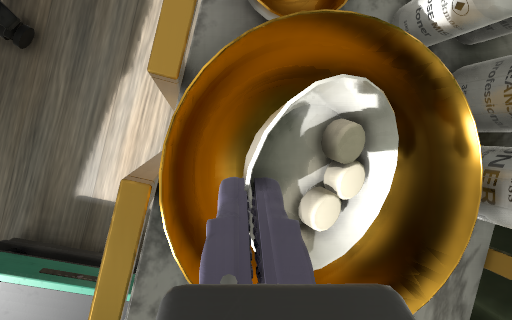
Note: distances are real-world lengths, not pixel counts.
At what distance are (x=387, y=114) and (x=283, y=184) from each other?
64 millimetres

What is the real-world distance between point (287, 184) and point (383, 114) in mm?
60

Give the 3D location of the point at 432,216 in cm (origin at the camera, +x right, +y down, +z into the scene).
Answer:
(11.7, 3.8, 25.1)

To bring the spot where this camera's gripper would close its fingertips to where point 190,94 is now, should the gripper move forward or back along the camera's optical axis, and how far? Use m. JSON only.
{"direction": "forward", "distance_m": 0.026}

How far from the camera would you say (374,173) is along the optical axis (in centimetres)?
21.0

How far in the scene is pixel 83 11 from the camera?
865 millimetres

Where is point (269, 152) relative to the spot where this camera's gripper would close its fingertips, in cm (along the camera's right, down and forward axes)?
(0.9, -1.9, 1.0)

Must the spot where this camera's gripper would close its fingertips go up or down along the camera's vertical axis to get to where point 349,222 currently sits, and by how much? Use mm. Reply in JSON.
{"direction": "down", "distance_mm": 20}

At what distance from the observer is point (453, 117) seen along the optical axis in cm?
22.9

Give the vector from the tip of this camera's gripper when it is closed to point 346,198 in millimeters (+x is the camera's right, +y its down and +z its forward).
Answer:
(51, 5, 33)

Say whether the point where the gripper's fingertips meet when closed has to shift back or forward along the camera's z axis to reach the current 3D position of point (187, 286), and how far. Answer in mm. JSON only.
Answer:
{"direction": "back", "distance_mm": 120}

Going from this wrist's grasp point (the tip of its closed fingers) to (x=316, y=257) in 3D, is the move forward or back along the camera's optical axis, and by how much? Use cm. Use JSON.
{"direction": "forward", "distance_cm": 3.0}

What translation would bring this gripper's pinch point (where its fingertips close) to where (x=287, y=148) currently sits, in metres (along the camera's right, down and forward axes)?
(0.018, -0.021, 0.016)

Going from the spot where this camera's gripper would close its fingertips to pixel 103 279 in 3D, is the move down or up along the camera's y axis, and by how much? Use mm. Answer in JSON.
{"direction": "down", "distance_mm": 53}

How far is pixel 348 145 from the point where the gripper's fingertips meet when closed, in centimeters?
5.8

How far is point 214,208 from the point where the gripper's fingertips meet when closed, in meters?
0.10

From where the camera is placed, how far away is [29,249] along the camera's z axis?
78.4 centimetres

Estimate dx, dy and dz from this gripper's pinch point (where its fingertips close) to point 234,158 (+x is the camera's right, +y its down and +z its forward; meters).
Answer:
(-0.013, -0.016, 0.104)

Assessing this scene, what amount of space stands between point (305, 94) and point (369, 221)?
93 mm

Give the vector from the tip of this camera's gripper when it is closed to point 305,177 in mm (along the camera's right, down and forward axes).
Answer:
(29, -6, 29)
